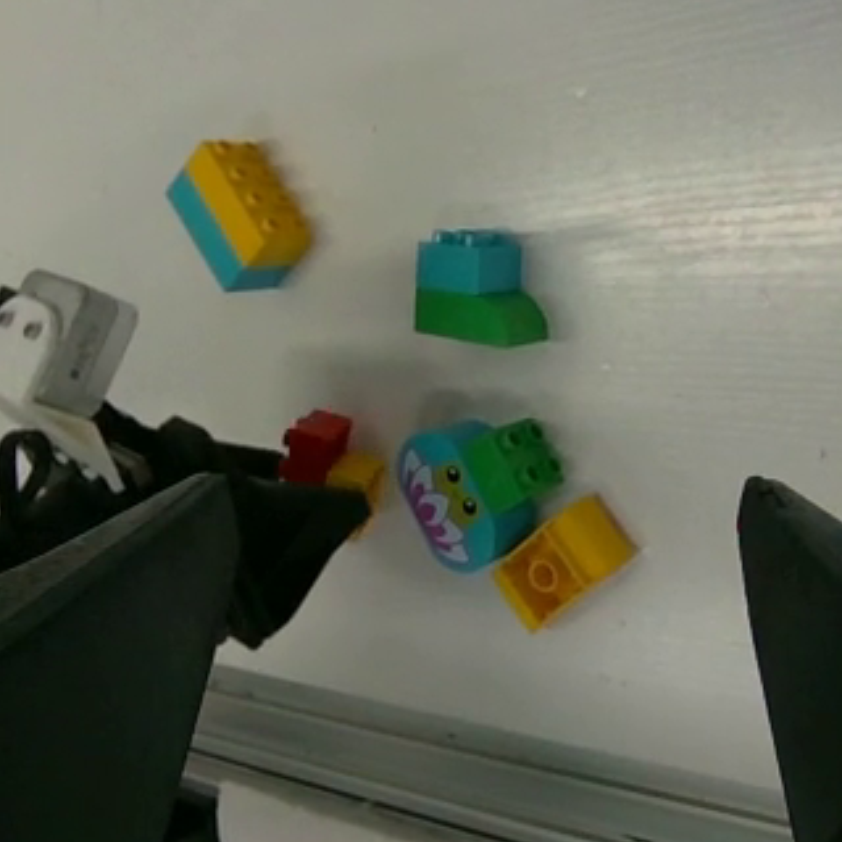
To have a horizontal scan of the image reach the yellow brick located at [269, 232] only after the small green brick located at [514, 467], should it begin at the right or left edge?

right

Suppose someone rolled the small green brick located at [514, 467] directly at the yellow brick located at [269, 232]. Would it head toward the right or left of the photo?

left

